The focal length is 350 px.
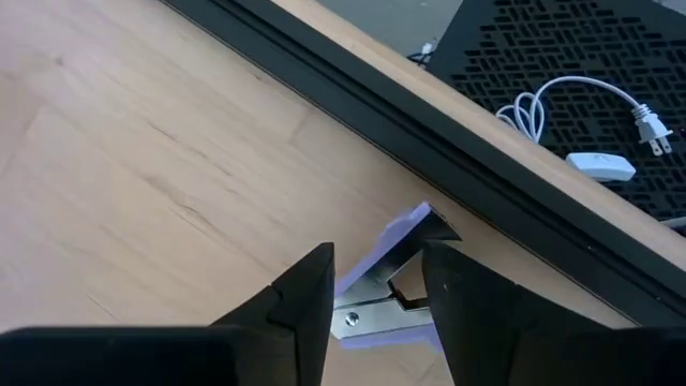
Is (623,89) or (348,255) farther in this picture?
(623,89)

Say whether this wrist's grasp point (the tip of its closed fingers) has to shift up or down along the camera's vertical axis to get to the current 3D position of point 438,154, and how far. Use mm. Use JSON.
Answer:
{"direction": "up", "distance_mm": 32}

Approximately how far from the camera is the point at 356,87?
0.12 meters

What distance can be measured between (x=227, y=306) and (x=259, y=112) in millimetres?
79

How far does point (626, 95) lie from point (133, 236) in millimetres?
451

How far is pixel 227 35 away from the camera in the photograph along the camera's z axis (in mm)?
131

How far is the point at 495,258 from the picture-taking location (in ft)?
0.41

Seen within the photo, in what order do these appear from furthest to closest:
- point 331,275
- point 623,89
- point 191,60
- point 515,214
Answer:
1. point 623,89
2. point 191,60
3. point 515,214
4. point 331,275

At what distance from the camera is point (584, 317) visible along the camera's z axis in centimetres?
6.1

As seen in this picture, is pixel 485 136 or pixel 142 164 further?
pixel 142 164

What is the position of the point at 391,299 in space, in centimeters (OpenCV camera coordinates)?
(1.8, 3.9, 13.0)

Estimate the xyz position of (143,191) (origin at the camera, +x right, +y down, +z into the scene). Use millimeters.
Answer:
(-84, -2, 144)

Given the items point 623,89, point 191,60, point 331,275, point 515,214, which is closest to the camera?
point 331,275

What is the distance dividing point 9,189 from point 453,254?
189 millimetres

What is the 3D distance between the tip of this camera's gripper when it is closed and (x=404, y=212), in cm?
2.6

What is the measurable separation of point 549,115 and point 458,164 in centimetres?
32.4

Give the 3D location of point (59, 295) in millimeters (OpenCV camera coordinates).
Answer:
(-126, 44, 152)

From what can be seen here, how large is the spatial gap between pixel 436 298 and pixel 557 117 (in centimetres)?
36.8

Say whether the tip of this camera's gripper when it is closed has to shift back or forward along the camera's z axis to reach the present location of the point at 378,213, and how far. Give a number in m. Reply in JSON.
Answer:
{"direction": "forward", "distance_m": 0.021}

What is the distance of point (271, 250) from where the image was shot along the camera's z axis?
13.7 cm

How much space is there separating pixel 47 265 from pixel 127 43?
103mm

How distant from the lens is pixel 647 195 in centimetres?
36.2

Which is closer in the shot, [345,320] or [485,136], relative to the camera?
[485,136]

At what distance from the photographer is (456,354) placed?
83 millimetres

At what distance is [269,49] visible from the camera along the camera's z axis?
0.13 meters

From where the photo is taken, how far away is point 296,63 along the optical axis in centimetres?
12.4

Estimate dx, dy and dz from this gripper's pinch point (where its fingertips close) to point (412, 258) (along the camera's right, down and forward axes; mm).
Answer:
(14, 5, 19)
